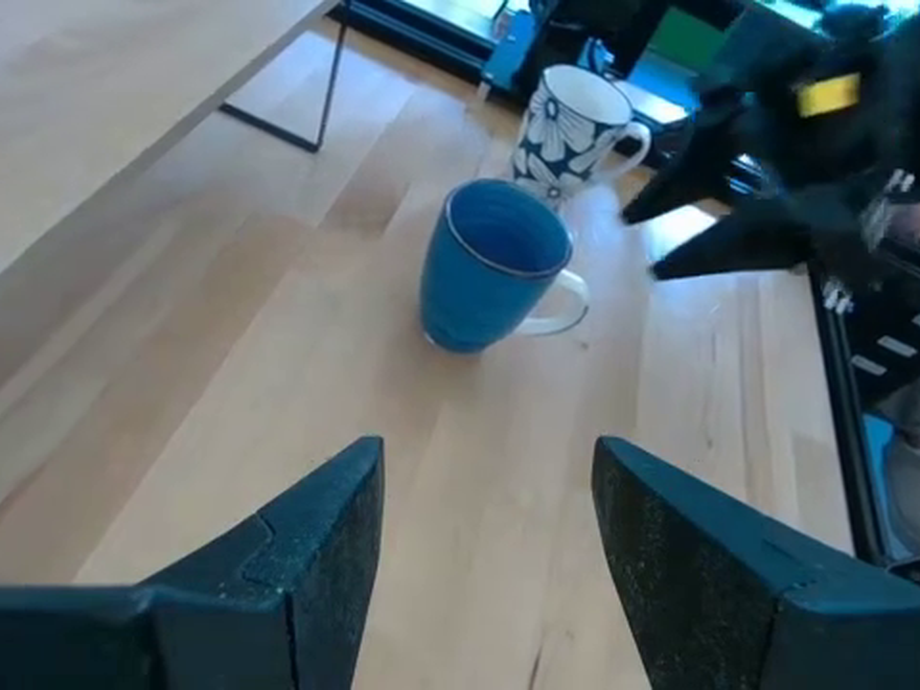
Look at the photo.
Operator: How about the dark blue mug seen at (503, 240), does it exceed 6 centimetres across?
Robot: yes
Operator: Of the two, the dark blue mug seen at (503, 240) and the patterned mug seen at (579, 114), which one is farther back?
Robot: That would be the patterned mug.
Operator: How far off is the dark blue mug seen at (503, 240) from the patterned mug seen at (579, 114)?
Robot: Approximately 15.6 centimetres.
